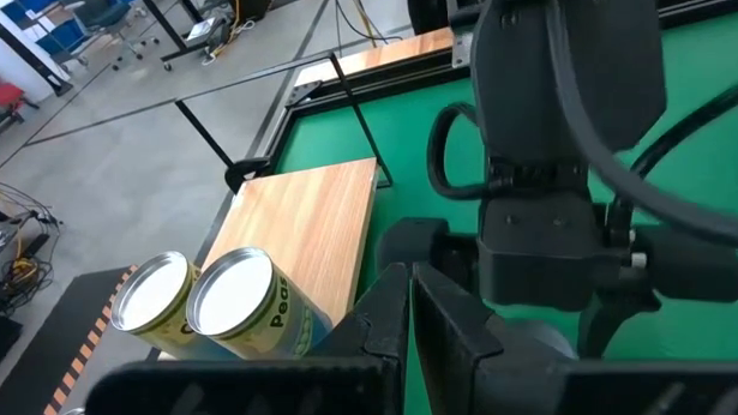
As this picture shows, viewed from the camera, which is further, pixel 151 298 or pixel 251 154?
pixel 251 154

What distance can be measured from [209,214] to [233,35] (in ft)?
8.912

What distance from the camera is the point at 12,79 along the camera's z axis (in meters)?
4.816

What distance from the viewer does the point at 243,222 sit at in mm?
468

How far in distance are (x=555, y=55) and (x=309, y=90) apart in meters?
0.613

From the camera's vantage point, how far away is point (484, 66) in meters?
0.138

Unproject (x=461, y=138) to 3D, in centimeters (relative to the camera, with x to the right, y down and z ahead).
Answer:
(11.7, -8.7, 49.1)

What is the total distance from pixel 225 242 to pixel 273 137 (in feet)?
0.800

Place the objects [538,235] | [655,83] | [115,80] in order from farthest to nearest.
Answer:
1. [115,80]
2. [538,235]
3. [655,83]

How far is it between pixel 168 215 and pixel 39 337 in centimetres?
86.2

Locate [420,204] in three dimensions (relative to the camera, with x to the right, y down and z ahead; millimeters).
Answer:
(59, -3, 444)

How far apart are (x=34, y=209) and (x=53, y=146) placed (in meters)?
1.450

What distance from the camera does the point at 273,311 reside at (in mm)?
258

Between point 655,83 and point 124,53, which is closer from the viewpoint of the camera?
point 655,83

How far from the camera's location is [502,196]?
17.8 centimetres

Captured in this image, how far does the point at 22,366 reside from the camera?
187.4 cm

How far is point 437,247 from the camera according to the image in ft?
0.763

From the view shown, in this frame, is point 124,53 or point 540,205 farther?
point 124,53

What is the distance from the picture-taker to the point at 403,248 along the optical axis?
22.9cm

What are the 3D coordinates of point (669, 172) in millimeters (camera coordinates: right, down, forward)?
(278, -33, 353)

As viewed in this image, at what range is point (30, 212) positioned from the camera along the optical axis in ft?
9.090

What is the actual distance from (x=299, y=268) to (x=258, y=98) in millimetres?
2766

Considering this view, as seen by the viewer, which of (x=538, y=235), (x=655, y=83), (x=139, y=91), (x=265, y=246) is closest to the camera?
(x=655, y=83)
